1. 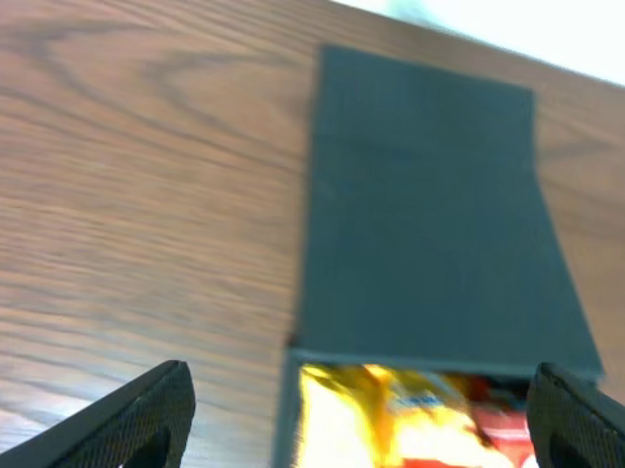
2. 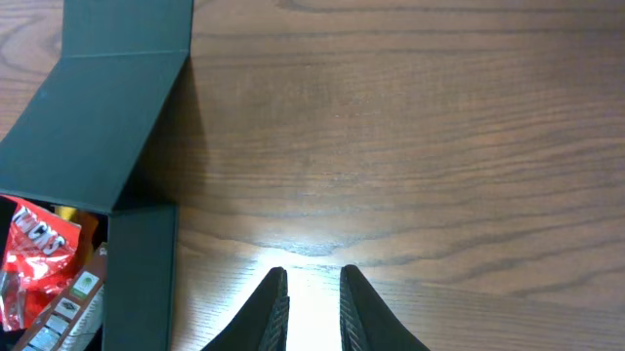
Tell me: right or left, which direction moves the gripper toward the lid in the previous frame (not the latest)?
Right.
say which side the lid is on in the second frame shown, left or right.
Left.
